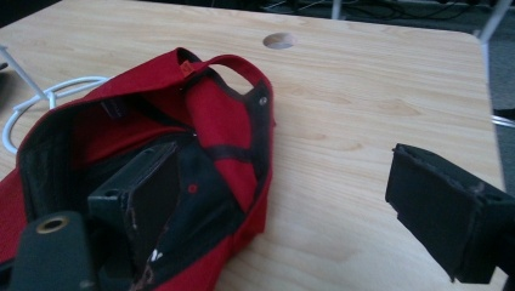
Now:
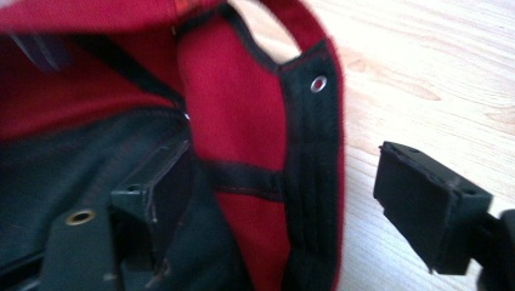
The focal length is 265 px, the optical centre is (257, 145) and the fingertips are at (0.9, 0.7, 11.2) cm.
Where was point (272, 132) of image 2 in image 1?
[242, 129]
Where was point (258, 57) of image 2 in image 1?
[230, 93]
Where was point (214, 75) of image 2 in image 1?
[207, 106]
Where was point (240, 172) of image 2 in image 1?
[226, 149]
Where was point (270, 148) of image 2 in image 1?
[241, 136]
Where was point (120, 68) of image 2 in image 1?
[153, 115]
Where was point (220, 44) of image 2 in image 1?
[208, 90]
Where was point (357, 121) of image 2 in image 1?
[299, 123]
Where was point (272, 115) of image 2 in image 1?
[241, 121]
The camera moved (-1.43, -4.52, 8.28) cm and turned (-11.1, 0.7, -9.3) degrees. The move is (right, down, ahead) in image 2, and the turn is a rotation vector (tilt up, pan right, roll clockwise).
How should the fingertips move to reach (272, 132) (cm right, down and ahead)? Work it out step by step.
In image 1: (242, 129)
Lens distortion: small
Without the rotation = (242, 129) rotated by (11.1, -0.7, 9.3) degrees = (245, 74)
Parallax in y = 74 - 132 = -58 px
Pixels from centre = 74 - 145 = -71 px
Depth = (focal length · move down - pixels from centre · move ahead) / parallax = (265 · (-4.52) - (-71) · 8.28) / (-58) = (-1197.8 - (-587.88)) / (-58) = -609.92 / (-58) = 10.5 cm
Right of the camera = (x - centre x) · depth / focal length = (272 - 257) · 10.5 / 265 = 0.6 cm
Down from the camera = (y - centre y) · depth / focal length = (132 - 145) · 10.5 / 265 = -0.5 cm
Offset = (right, down, depth) - fingertips = (0.6, -0.5, 10.5) - (0.9, 0.7, 11.2) = (-0.3, -1.2, -0.7) cm
Between the fingers? maybe
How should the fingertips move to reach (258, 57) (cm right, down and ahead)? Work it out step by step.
In image 1: (230, 93)
Lens distortion: small
Without the rotation = (230, 93) rotated by (11.1, -0.7, 9.3) degrees = (239, 33)
Parallax in y = 33 - 57 = -24 px
Pixels from centre = 33 - 145 = -112 px
Depth = (focal length · move down - pixels from centre · move ahead) / parallax = (265 · (-4.52) - (-112) · 8.28) / (-24) = (-1197.8 - (-927.36)) / (-24) = -270.44 / (-24) = 11.3 cm
Right of the camera = (x - centre x) · depth / focal length = (258 - 257) · 11.3 / 265 = 0.0 cm
Down from the camera = (y - centre y) · depth / focal length = (57 - 145) · 11.3 / 265 = -3.8 cm
Offset = (right, down, depth) - fingertips = (0.0, -3.8, 11.3) - (0.9, 0.7, 11.2) = (-0.9, -4.5, 0.1) cm
Between the fingers? no
